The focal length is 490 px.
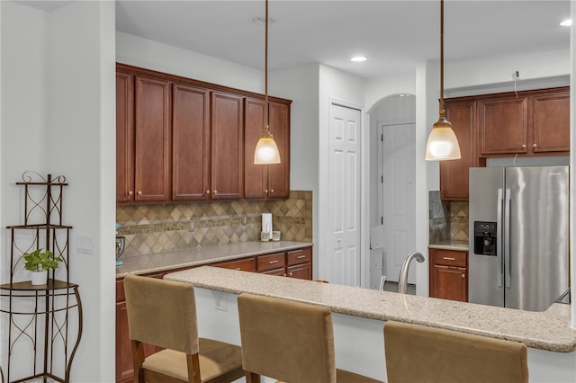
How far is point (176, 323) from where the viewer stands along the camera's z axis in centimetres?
211

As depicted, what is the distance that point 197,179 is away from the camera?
4.25 metres

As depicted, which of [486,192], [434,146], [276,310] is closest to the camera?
[276,310]

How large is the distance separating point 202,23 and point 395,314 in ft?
9.11

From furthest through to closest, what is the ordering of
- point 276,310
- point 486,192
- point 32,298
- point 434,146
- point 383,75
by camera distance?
point 383,75 → point 486,192 → point 32,298 → point 434,146 → point 276,310

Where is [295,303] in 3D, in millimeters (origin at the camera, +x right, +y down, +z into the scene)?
(28, 407, 1789)

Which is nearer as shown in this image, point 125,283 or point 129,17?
point 125,283

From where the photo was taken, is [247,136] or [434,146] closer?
[434,146]

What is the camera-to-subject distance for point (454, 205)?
17.8 ft

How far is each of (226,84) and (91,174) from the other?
207 centimetres

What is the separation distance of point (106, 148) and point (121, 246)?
33.8 inches

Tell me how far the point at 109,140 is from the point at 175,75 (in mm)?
1405

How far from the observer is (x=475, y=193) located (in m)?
4.53

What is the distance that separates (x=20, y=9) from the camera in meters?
3.34

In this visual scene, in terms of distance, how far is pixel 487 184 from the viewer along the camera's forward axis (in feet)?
14.6

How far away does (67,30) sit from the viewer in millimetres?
3369

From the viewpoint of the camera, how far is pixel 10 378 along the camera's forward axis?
131 inches

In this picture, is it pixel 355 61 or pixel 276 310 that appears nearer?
pixel 276 310

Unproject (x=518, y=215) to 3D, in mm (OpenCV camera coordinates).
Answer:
(1999, 207, 4262)

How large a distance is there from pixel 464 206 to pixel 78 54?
4.05m

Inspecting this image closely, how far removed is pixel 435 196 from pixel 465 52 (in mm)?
1466

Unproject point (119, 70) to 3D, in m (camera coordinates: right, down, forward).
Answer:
(-1.22, -0.88, 3.57)

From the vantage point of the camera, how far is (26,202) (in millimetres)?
3334
